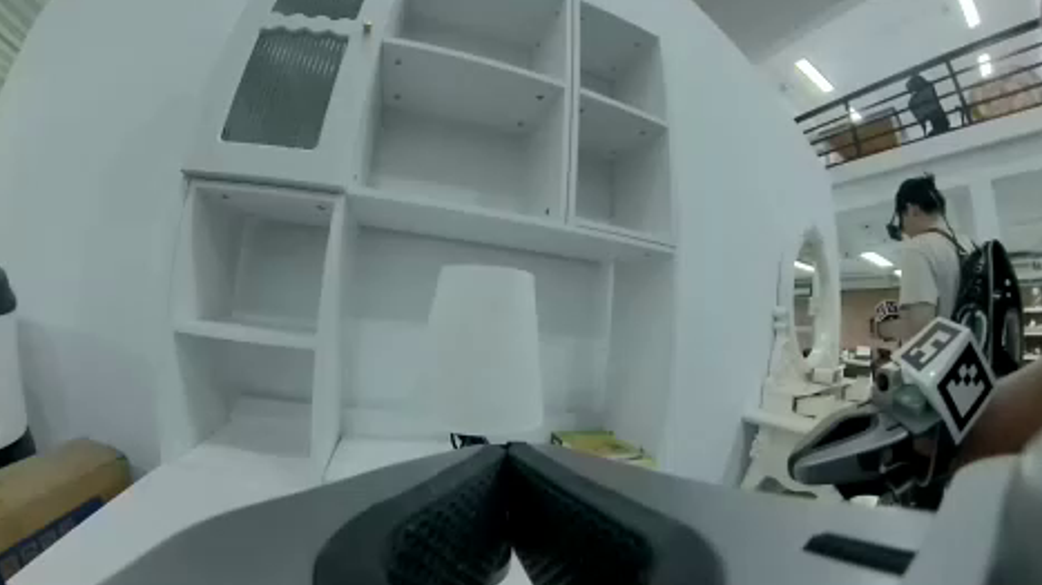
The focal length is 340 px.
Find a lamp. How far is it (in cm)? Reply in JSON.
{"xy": [487, 382], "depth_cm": 33.8}
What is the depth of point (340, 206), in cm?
51.2
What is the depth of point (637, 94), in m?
0.838
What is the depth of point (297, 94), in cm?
48.2
